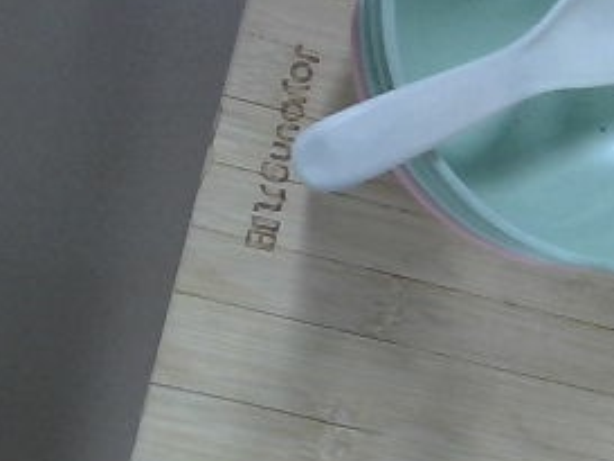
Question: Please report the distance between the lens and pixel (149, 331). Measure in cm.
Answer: The camera is 35.2 cm from pixel (149, 331).

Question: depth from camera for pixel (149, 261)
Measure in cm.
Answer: Its depth is about 35.4 cm.

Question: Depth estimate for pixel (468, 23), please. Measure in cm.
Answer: It's roughly 29.9 cm from the lens.

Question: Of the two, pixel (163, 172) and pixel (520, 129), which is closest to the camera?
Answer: Looks like pixel (520, 129).

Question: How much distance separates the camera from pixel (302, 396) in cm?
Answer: Somewhere near 34.7 cm.

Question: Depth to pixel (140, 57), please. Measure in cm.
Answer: It's 35.8 cm away.

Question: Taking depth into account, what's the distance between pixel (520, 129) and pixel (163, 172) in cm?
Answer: Somewhere around 12.4 cm.

